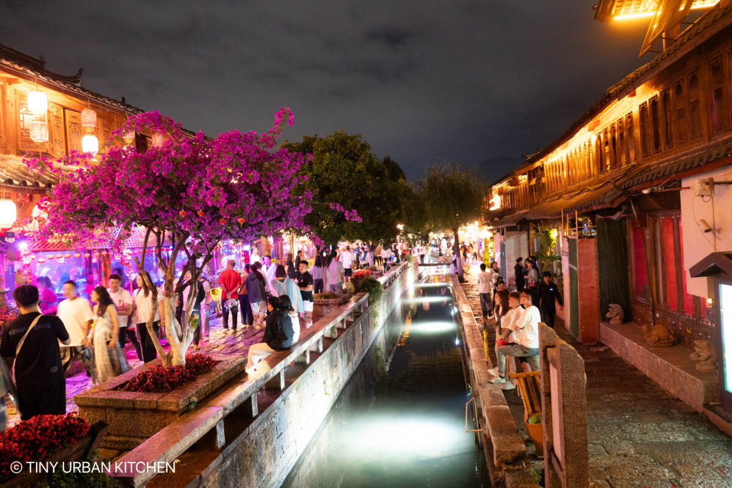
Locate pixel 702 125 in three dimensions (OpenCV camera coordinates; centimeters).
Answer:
(581, -205, 825)

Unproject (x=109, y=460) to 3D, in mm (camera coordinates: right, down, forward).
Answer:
(-2708, 2283, 5039)

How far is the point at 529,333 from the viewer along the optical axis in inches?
320

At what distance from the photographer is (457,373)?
565 inches

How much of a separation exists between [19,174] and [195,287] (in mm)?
7048

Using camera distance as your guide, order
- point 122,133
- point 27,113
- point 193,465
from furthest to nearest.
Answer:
point 27,113, point 122,133, point 193,465

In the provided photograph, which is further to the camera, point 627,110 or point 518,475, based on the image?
point 627,110

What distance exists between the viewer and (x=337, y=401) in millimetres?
11242

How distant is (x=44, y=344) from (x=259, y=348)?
3.24m

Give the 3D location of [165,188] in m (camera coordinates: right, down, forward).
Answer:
(-2.38, -0.66, 5.66)

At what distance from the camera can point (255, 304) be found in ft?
42.6

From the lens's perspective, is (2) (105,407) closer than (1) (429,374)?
Yes

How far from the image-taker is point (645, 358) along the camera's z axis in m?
8.80

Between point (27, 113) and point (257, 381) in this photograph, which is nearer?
point (257, 381)

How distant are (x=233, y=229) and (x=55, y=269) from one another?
29.7ft

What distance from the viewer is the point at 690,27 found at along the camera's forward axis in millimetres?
8172

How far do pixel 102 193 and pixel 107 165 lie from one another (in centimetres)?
36

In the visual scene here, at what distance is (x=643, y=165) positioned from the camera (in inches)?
423

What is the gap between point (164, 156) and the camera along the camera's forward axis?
5496mm

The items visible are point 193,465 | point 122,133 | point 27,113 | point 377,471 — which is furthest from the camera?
point 27,113

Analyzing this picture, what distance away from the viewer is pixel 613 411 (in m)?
7.18

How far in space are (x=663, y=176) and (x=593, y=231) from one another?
428 cm

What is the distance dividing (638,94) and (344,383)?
9728 millimetres
